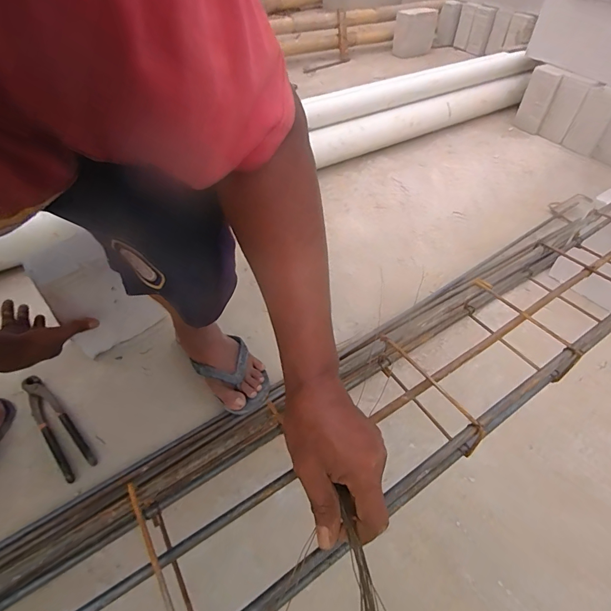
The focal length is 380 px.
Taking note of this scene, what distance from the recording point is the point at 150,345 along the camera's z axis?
75.9 centimetres

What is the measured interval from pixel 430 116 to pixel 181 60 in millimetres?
1451

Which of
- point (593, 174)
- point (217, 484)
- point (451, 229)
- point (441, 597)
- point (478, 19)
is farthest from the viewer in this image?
point (478, 19)

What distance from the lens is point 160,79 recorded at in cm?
16.6

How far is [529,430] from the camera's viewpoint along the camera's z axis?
2.066 feet

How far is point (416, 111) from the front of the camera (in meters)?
1.342

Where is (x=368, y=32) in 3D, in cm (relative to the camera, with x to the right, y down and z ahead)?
(39.5, -171.1, 237.0)

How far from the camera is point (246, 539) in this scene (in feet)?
1.711

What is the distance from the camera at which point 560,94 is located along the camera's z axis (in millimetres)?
1373

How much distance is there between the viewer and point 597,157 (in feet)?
4.312

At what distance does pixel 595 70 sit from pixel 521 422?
4.266 feet

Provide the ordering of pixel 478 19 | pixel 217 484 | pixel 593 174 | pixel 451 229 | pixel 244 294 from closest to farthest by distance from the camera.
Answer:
pixel 217 484 < pixel 244 294 < pixel 451 229 < pixel 593 174 < pixel 478 19

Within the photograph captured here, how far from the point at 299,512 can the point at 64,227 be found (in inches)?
31.86

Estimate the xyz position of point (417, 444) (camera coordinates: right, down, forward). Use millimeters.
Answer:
(183, 228, 619)

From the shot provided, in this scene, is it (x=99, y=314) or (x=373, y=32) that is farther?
(x=373, y=32)

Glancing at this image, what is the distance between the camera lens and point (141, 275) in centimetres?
37.7

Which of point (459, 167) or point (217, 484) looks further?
point (459, 167)

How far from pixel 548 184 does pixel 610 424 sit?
83.3cm

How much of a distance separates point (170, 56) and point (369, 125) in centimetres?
124.5

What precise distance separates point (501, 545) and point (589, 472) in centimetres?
19.8

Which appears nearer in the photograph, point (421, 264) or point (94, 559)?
point (94, 559)

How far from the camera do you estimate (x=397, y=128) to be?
1.321 m

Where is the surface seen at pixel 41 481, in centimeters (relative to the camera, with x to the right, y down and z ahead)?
(-39.7, 26.5, 56.8)
